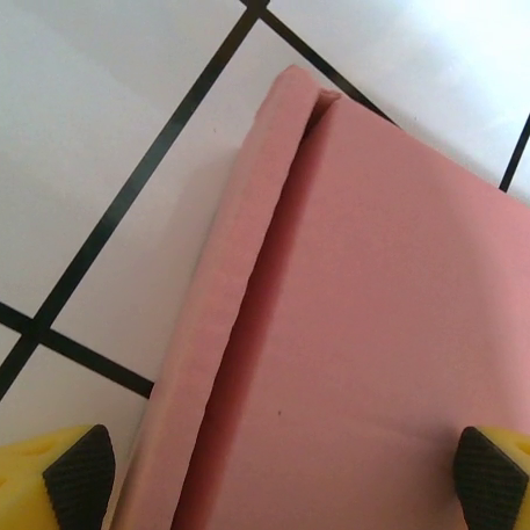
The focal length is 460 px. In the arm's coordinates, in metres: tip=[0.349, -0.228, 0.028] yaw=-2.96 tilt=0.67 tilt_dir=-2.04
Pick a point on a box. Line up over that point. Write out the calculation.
Box: pixel (407, 313)
Where the gripper would land: (284, 448)
Offset right in the image ≈ 0.021 m
Offset up in the image ≈ 0.028 m
Image right, in the arm's axes = (cos(yaw), sin(yaw)) = (cos(-2.96), sin(-2.96)) = (-0.984, -0.181)
Image up, in the arm's axes = (-sin(yaw), cos(yaw)) = (0.181, -0.984)
Move = offset right × image right + offset up × image up = 0.021 × (-0.984, -0.181) + 0.028 × (0.181, -0.984) = (-0.016, -0.031) m
Target = tip + move = (0.349, -0.228) + (-0.016, -0.031) = (0.333, -0.259) m
Length of the move = √((-0.016)² + (-0.031)²) = 0.035 m
Lined up already (within 0.02 m)? 0.035 ≥ 0.02, so no
